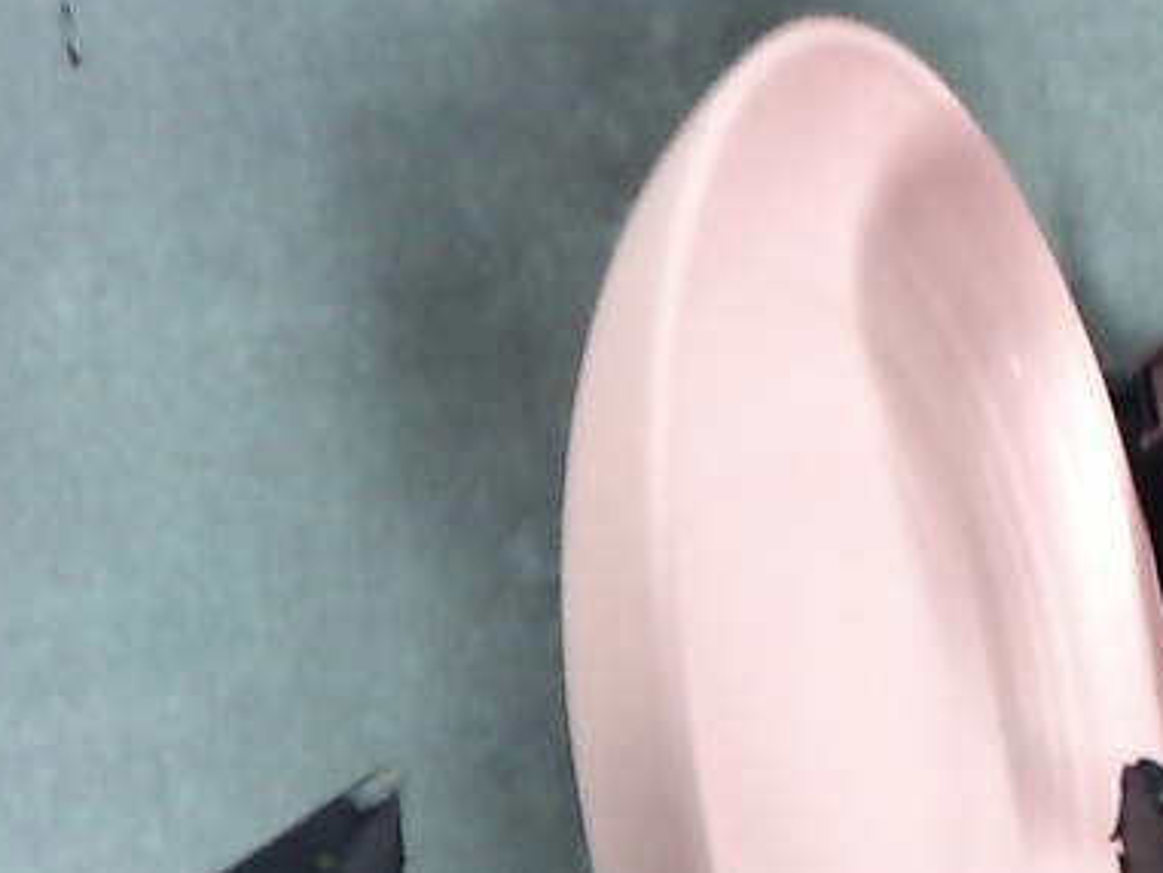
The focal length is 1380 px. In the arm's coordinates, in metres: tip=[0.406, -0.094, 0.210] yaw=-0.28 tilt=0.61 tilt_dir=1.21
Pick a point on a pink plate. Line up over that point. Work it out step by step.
Pink plate: at (868, 642)
Going straight down, the gripper lands at: (745, 819)
Gap right in the picture: about 0.023 m
Gap up in the picture: about 0.029 m
Picture right, in the arm's axes = (cos(yaw), sin(yaw)) = (cos(-0.28), sin(-0.28)) = (0.961, -0.276)
Picture up, in the arm's axes = (-sin(yaw), cos(yaw)) = (0.276, 0.961)
Move = gap right * picture right + gap up * picture up = 0.023 * (0.961, -0.276) + 0.029 * (0.276, 0.961) = (0.030, 0.022) m
Target = tip + move = (0.406, -0.094) + (0.030, 0.022) = (0.436, -0.072) m
Distance to move = sqrt(0.030^2 + 0.022^2) = 0.037 m
Lined up before the move (within 0.02 m)? 0.037 >= 0.02, so no
